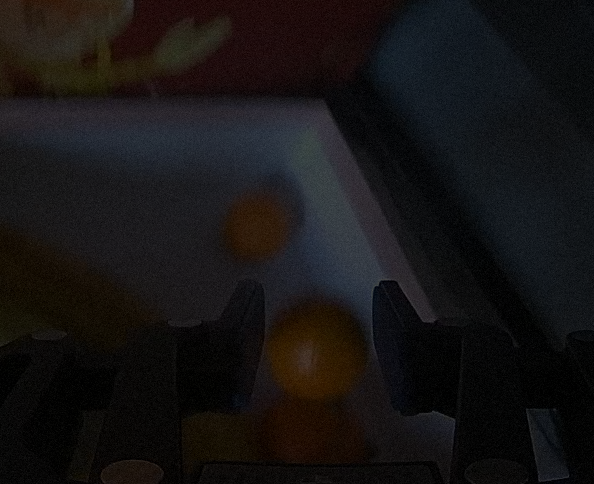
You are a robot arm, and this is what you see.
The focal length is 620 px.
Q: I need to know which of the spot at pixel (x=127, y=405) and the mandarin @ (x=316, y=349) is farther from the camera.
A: The mandarin @ (x=316, y=349)
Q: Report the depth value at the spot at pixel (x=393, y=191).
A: Around 0.385 m
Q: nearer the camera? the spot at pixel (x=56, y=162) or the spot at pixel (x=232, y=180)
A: The spot at pixel (x=56, y=162)
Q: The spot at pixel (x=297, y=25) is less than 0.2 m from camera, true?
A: No
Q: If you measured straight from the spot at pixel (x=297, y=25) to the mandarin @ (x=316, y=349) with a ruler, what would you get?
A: Around 0.137 m
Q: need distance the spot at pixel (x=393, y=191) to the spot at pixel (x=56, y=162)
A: Around 0.213 m
